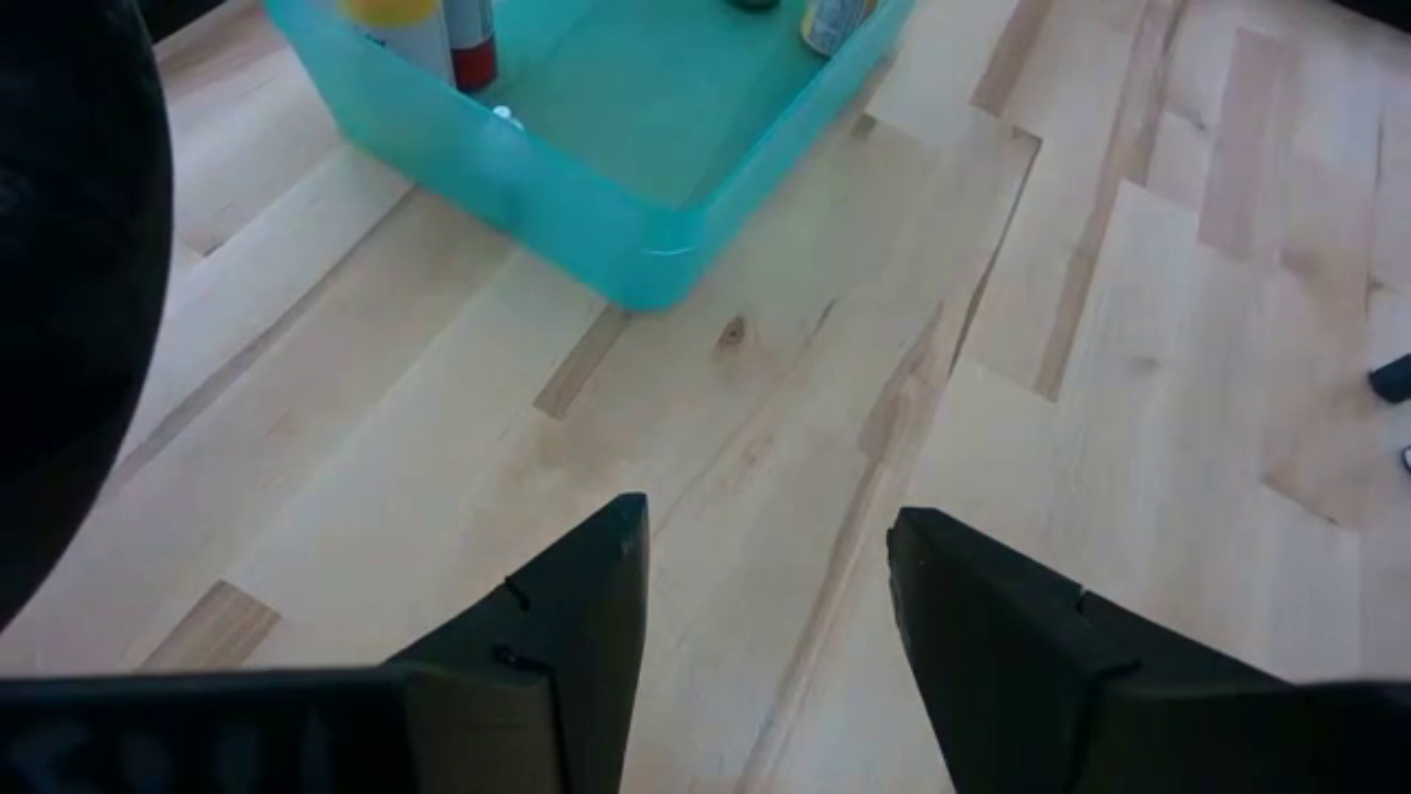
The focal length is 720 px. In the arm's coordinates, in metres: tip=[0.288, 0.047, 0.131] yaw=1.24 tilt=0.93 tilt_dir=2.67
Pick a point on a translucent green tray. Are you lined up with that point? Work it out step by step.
Translucent green tray: at (673, 95)
Spot straight below the gripper: (667, 689)
Offset right in the image ≈ -0.010 m
Offset up in the image ≈ 0.261 m
Image right, in the arm's axes = (cos(yaw), sin(yaw)) = (cos(1.24), sin(1.24)) = (0.325, 0.946)
Image up, in the arm's axes = (-sin(yaw), cos(yaw)) = (-0.946, 0.325)
Move = offset right * image right + offset up * image up = -0.010 * (0.325, 0.946) + 0.261 * (-0.946, 0.325) = (-0.250, 0.075) m
Target = tip + move = (0.288, 0.047) + (-0.250, 0.075) = (0.038, 0.122) m
Distance to move = sqrt((-0.250)^2 + 0.075^2) = 0.261 m
Lined up (within 0.02 m)? 0.261 >= 0.02, so no
